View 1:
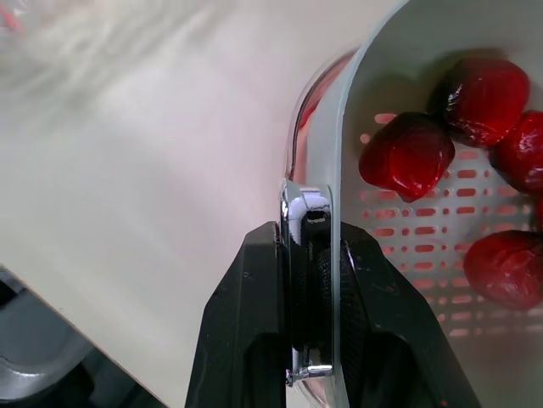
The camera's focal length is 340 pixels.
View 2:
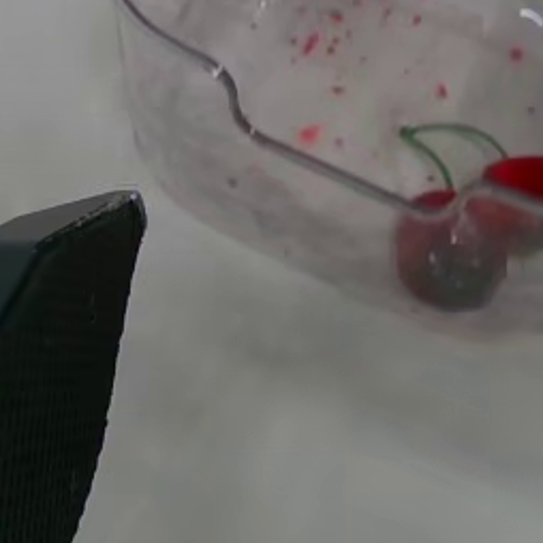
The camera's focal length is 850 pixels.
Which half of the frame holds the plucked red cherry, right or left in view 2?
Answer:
Right
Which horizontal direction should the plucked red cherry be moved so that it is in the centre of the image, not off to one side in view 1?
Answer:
Left
